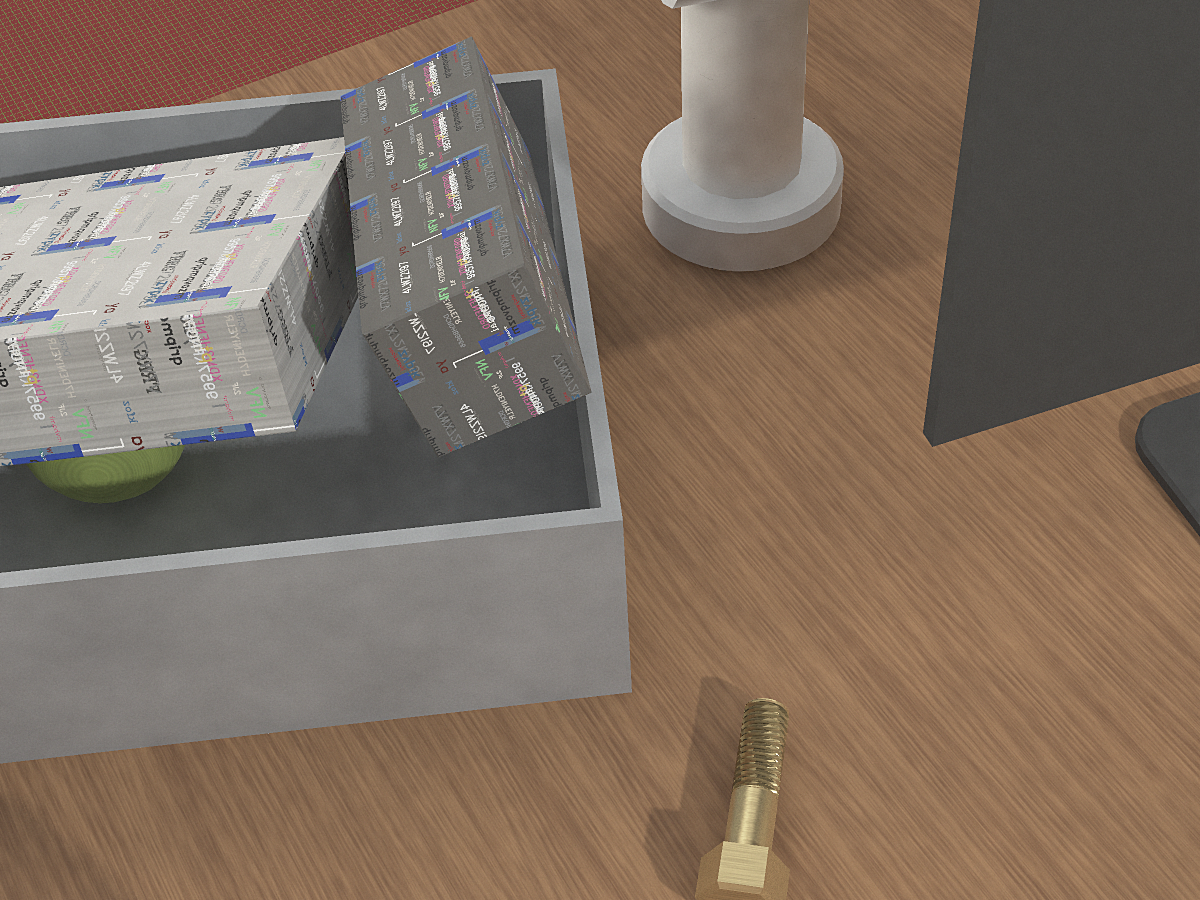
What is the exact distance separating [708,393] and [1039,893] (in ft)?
1.02

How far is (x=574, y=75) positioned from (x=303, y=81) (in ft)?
0.55

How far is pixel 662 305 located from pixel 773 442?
0.11 meters

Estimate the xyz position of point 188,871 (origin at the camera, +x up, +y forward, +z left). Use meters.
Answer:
(-0.176, 0.759, 0.172)

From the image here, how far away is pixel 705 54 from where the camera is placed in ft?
3.01

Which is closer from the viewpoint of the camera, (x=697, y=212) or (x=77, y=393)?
(x=77, y=393)

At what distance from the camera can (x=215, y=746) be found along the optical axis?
31.48 inches

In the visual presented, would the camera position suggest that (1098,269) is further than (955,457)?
No

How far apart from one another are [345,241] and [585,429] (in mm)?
140

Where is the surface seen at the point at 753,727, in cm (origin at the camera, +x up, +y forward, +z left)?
(-11.7, 76.7, -6.5)

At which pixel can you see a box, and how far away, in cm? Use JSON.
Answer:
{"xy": [456, 252], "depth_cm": 72.4}

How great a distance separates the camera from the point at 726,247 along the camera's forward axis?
3.192 feet

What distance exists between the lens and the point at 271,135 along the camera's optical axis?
923 mm

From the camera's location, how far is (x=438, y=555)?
0.72 meters

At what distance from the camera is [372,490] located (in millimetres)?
891

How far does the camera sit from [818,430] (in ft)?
2.98

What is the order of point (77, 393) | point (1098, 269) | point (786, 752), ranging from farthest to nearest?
point (786, 752), point (77, 393), point (1098, 269)

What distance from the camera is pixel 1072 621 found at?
825 mm
